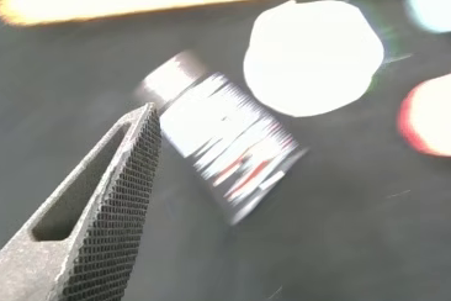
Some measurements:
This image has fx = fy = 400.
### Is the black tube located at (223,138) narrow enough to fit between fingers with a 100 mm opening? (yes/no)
Yes

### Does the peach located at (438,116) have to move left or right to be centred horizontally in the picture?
Left

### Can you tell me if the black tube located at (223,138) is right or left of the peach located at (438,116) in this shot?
Left

